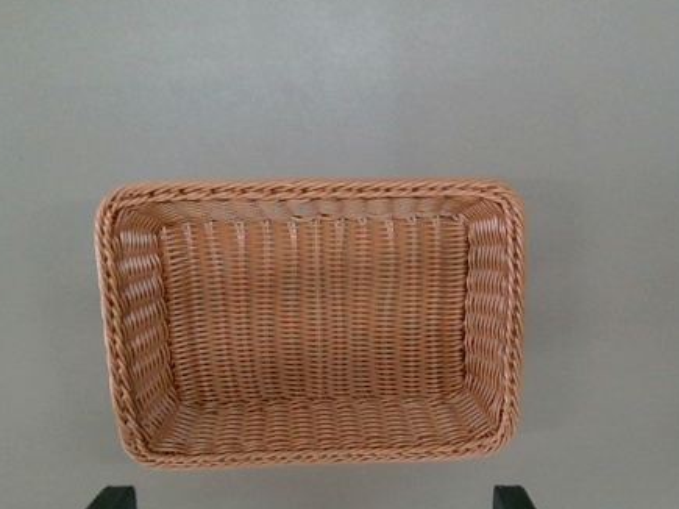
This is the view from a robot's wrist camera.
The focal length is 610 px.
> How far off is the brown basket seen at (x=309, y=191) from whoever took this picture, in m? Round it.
About 0.48 meters
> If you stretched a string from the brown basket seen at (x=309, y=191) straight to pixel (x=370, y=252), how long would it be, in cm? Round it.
About 9 centimeters
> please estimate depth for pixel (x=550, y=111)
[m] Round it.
About 0.53 meters
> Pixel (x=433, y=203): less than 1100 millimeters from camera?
Yes
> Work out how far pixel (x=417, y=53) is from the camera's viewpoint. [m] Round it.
About 0.52 meters
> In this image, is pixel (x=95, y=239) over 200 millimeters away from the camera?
Yes
